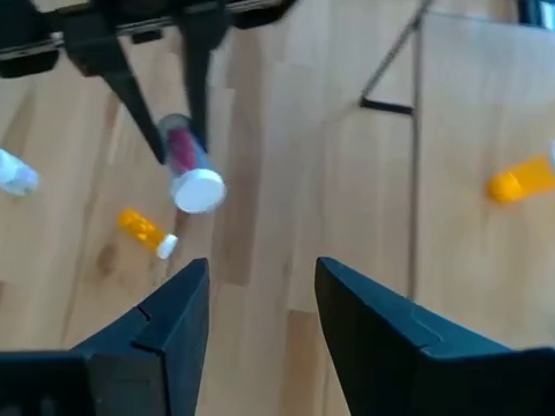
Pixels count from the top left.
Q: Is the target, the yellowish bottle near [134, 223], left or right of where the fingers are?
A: left
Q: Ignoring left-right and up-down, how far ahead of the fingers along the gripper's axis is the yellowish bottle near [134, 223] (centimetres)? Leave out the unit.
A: 27.1
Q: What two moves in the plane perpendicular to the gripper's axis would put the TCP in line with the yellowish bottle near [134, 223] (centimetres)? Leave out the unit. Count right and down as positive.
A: [-11.5, 10.0]
